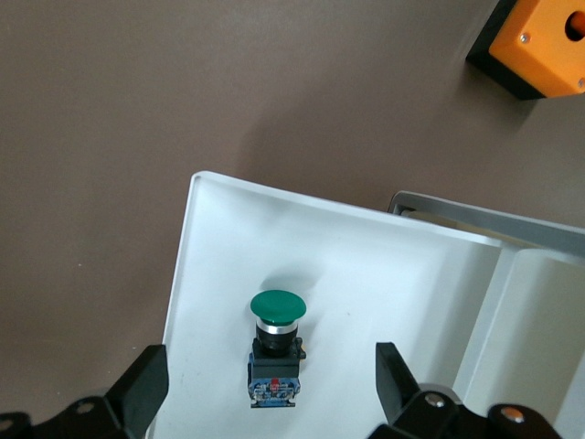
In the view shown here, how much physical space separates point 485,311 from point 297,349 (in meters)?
0.127

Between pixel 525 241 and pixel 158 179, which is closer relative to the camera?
pixel 525 241

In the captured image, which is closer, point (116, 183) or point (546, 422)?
point (546, 422)

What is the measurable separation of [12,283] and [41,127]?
0.140 meters

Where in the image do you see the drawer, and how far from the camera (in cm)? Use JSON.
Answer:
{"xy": [186, 265], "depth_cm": 24.6}

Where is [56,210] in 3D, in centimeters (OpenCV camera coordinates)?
(-20.5, -0.9, 30.1)

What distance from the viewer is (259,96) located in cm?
30.7

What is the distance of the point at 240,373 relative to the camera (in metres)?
0.270

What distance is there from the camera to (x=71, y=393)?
339 mm

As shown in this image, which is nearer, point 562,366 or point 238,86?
point 562,366

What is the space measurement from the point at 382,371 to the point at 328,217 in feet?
0.444

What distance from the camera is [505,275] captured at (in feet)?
0.697

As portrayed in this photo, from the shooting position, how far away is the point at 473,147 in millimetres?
346

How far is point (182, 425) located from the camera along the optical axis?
0.275 m

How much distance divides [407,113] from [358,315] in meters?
0.190

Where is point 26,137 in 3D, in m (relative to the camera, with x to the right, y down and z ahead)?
(-0.218, -0.068, 0.285)

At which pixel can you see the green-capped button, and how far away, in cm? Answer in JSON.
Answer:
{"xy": [277, 308], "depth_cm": 23.6}

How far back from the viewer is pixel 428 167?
34.4 centimetres

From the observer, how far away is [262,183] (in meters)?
0.324
